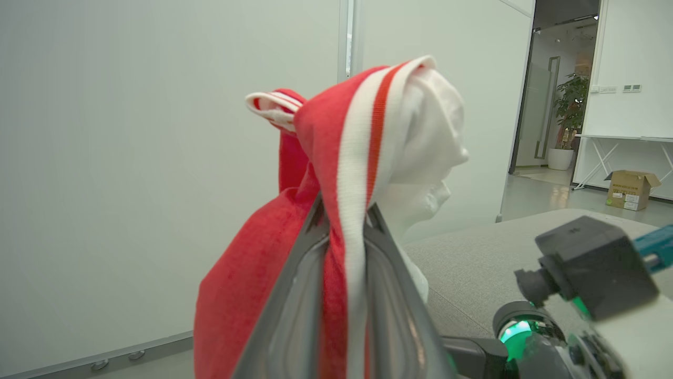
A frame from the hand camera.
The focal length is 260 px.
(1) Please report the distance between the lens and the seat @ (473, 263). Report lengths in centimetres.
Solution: Roughly 58.5 cm.
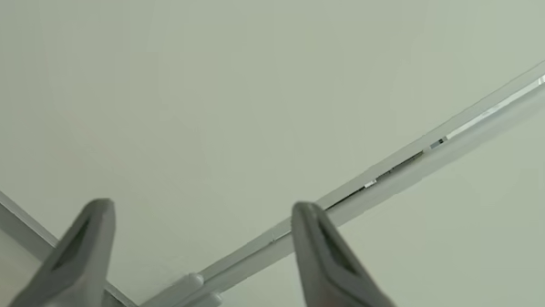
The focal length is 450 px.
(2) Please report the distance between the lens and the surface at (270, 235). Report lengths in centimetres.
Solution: Roughly 89.3 cm.
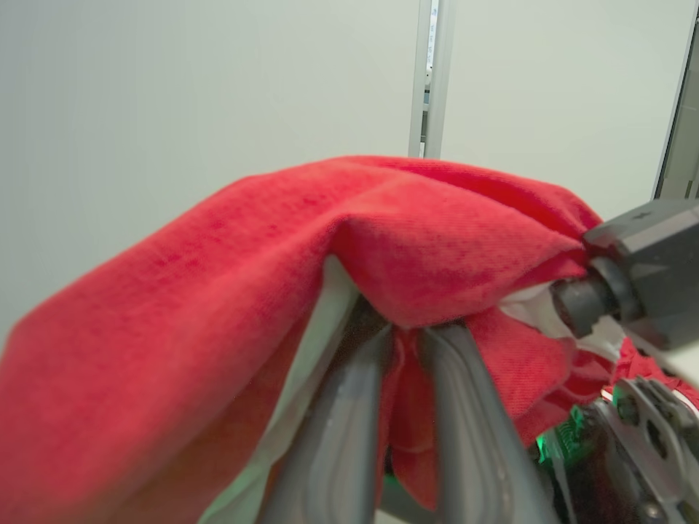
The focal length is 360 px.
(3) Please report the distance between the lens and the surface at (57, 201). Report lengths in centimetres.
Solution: Roughly 60.3 cm.
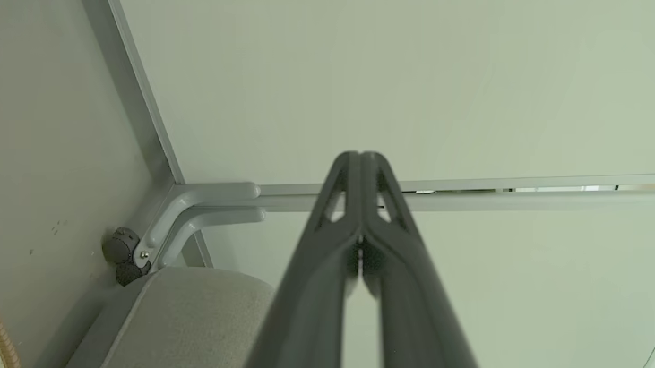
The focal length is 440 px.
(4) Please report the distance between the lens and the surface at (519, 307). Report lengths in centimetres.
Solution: Roughly 109.6 cm.
